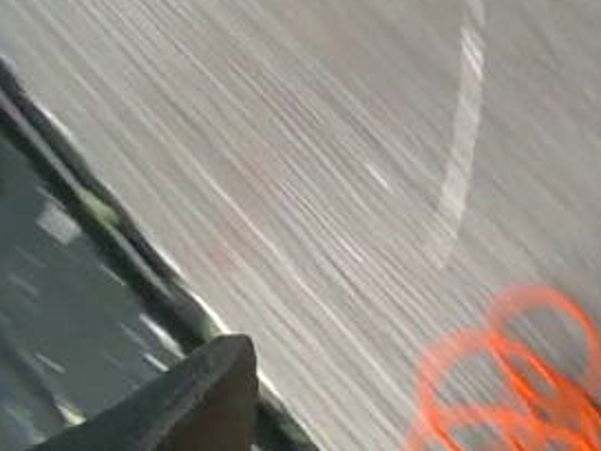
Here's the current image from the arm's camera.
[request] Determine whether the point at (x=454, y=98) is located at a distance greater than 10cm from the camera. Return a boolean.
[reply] true
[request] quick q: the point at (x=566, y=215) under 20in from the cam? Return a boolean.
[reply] true
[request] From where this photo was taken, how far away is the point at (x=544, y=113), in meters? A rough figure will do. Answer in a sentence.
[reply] From where the picture was taken, the point at (x=544, y=113) is about 0.26m away.
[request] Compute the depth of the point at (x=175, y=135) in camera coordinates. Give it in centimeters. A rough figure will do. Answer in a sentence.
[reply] Relative to the camera, the point at (x=175, y=135) sits at a depth of 32cm.
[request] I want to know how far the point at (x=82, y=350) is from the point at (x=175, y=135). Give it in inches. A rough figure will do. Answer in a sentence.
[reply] Between the point at (x=82, y=350) and the point at (x=175, y=135), the distance is 3in.
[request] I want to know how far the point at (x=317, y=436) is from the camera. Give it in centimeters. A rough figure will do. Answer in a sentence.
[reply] The depth of the point at (x=317, y=436) is 28cm.
